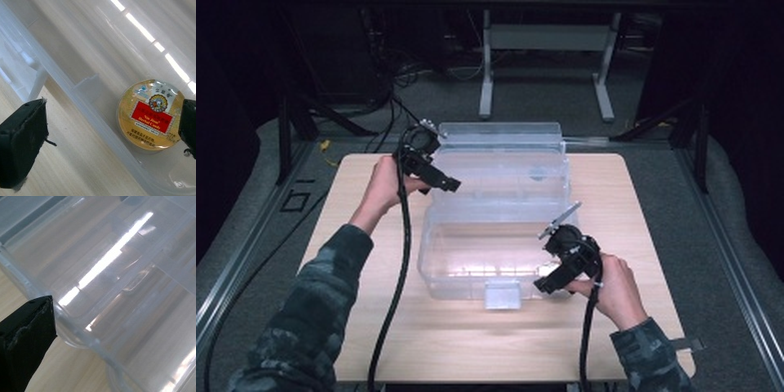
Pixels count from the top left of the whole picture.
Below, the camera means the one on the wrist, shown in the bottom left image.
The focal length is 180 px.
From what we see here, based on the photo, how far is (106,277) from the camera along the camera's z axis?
11.46 inches

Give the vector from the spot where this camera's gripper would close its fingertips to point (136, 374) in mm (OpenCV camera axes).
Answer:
(31, 107, 136)

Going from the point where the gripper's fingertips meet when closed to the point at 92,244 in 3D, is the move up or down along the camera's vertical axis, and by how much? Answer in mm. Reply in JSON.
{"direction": "up", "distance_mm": 94}

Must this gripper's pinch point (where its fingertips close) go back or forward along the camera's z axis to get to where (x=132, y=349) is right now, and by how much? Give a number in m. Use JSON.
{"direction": "forward", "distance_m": 0.146}

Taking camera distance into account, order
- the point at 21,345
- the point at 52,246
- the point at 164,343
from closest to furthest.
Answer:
the point at 21,345 → the point at 164,343 → the point at 52,246

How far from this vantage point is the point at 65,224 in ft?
1.08

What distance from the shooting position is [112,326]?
10.61 inches

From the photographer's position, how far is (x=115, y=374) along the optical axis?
0.25 m

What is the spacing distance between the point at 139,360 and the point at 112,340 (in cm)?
4.9

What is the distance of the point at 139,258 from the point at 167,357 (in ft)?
0.54

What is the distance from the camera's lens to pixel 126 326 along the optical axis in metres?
0.27

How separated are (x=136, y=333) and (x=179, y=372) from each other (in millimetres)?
83

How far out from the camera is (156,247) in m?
0.30

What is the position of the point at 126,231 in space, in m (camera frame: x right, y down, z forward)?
(0.052, -0.113, 0.317)

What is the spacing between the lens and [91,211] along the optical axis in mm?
336

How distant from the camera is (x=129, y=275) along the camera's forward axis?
29.1 cm

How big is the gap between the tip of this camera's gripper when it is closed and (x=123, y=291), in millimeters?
173

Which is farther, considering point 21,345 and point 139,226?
point 139,226

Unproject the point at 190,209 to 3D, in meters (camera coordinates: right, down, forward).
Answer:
(0.180, -0.165, 0.324)

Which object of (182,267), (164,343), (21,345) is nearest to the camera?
(21,345)

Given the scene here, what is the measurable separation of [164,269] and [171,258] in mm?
24

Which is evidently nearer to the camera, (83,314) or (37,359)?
(37,359)

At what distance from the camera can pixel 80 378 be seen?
0.839 ft

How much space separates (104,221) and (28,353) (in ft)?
0.98

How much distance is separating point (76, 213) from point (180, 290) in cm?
23.4

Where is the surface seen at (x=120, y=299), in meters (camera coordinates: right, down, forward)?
(0.036, 0.008, 0.281)

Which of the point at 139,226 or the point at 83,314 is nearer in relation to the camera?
the point at 83,314
